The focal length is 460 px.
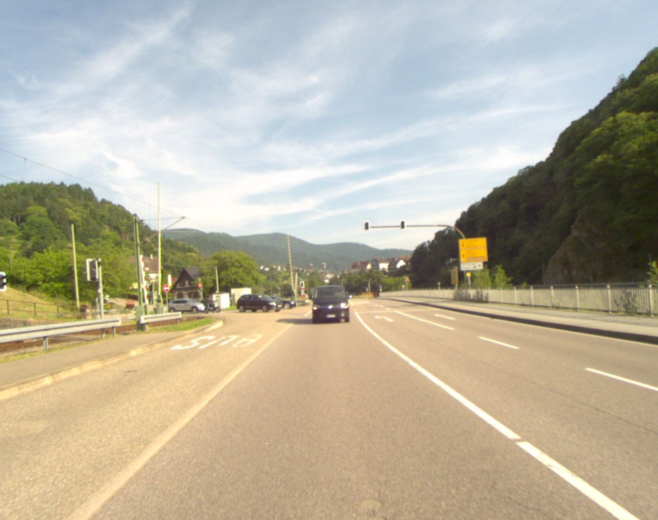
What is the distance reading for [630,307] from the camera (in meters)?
17.0

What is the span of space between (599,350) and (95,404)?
37.7ft

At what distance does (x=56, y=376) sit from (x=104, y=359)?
223cm

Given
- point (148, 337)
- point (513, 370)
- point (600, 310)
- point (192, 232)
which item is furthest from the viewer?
point (192, 232)

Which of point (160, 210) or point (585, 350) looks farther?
point (160, 210)

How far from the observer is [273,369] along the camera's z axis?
10258mm

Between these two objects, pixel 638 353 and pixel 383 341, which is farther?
pixel 383 341

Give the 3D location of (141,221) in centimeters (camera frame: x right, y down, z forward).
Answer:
(-1346, -272, 3346)

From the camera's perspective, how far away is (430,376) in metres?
8.78

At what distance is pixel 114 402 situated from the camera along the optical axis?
738 cm

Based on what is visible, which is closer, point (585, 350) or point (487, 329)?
point (585, 350)

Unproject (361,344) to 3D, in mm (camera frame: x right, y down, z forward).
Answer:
(1037, 2699, 14484)

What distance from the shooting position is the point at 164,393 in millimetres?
7961

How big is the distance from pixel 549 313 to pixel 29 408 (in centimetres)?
2149

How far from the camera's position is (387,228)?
39.3 metres

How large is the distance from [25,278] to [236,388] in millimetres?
77341

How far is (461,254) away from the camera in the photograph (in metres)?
38.5

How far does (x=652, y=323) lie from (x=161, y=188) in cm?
3703

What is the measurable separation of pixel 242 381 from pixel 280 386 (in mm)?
1003

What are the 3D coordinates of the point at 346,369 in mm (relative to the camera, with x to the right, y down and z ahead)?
(377, 2391, 9916)

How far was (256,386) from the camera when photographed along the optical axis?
27.5ft

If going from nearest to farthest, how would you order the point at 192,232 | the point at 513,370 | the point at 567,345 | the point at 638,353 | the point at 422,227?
the point at 513,370
the point at 638,353
the point at 567,345
the point at 192,232
the point at 422,227

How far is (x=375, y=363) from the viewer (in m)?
10.8
